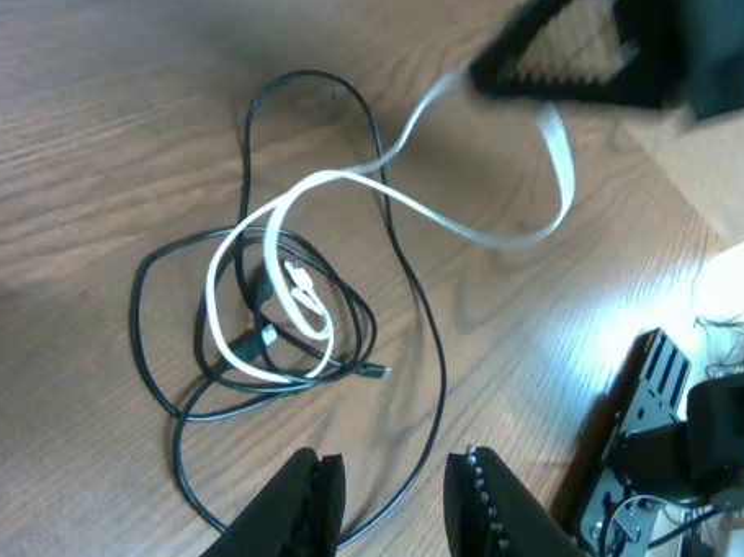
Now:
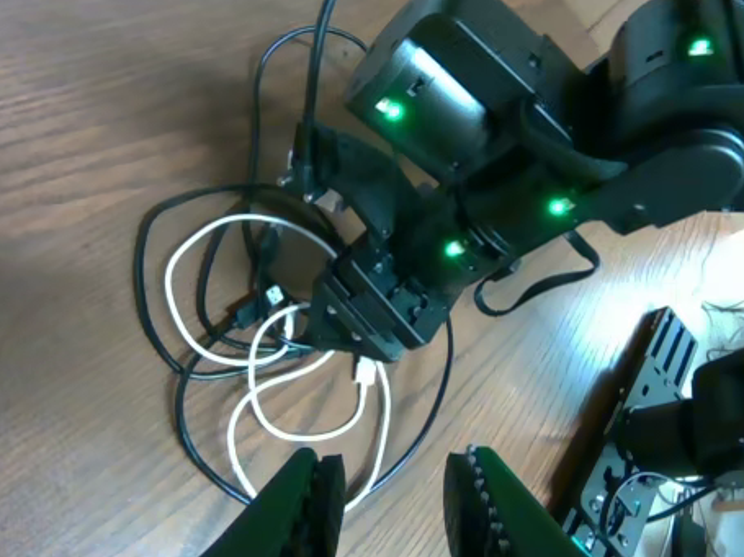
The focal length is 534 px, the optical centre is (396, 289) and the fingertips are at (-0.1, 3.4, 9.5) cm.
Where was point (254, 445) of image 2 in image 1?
[252, 485]
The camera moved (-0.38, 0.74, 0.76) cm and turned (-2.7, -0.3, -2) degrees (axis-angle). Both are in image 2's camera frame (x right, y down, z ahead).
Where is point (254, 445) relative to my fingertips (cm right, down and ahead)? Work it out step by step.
In image 1: (252, 485)
Lens distortion: small
With the camera's turn undone = (252, 485) rotated by (2.7, 0.3, 2) degrees = (251, 452)
Parallax in y = 452 - 445 = 7 px, too small to triangulate
Estimated depth ≈ 33.3 cm
Right of the camera = (x - centre x) · depth / focal length = (254 - 396) · 33.3 / 534 = -8.9 cm
Down from the camera = (y - centre y) · depth / focal length = (445 - 289) · 33.3 / 534 = 9.7 cm
Offset = (right, down, depth) - fingertips = (-8.9, 9.7, 33.3) - (-0.1, 3.4, 9.5) = (-8.8, 6.3, 23.8) cm
Between the fingers? no
